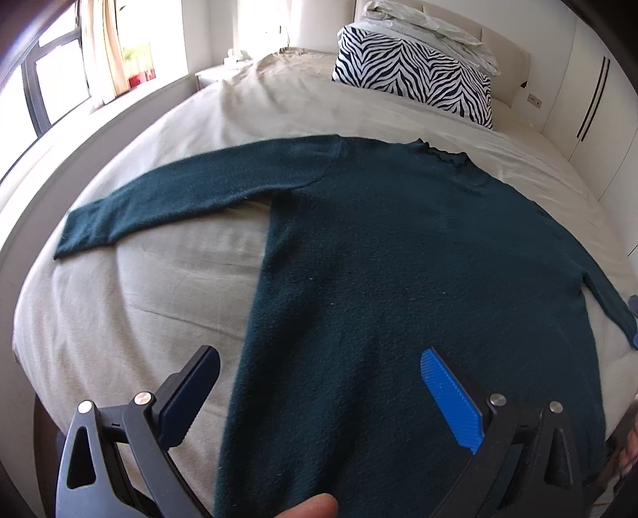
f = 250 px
1. whats closer to the camera the surface at (x=421, y=259) or the surface at (x=311, y=357)
Tell me briefly.
The surface at (x=311, y=357) is closer to the camera.
2. is the zebra pillow near (x=414, y=80) behind the dark green sweater near (x=398, y=279) depth-wise
yes
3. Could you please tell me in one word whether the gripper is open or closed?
Open
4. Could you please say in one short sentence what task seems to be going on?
A garment laid out on a bed seems to be getting folded or straightened.
5. Compute the norm of the vector from the dark green sweater near (x=398, y=279) to the bed near (x=160, y=279). Tell me briefly.
It comes to 0.206 m.
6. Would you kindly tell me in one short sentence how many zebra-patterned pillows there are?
There is one zebra-patterned pillow.
